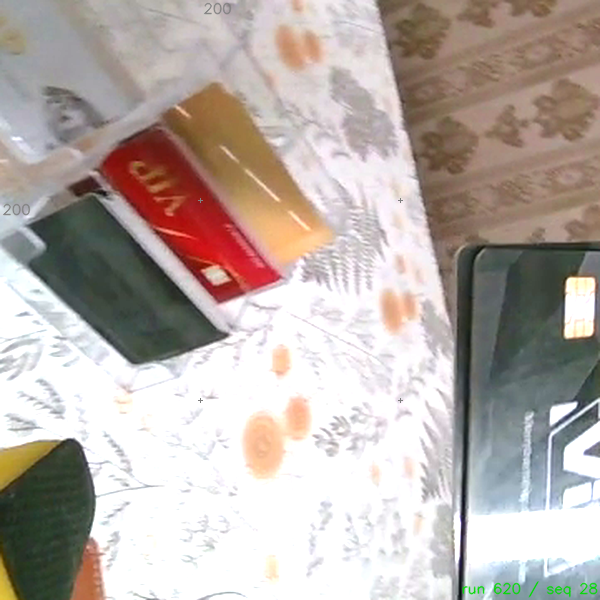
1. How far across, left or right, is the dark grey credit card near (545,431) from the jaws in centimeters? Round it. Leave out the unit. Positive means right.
+3
